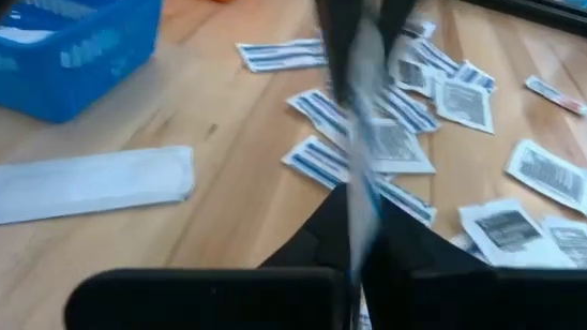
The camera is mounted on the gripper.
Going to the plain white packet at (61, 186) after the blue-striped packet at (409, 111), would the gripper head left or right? left
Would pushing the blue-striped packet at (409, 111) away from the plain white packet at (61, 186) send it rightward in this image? yes
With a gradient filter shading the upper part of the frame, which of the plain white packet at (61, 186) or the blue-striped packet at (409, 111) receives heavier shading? the blue-striped packet
